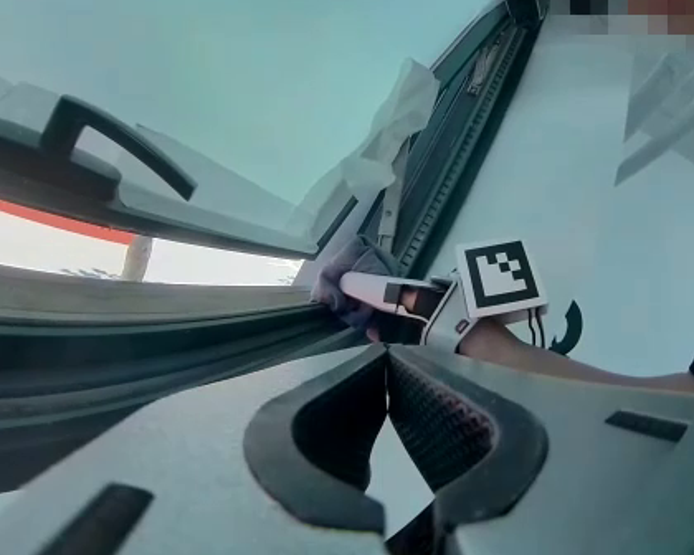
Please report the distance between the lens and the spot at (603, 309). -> Roughly 29.2 centimeters from the viewpoint.
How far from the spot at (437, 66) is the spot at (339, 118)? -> 25.8 centimeters
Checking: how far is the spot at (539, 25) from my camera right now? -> Roughly 30.0 centimeters from the viewpoint.
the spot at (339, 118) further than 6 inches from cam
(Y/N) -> Y.
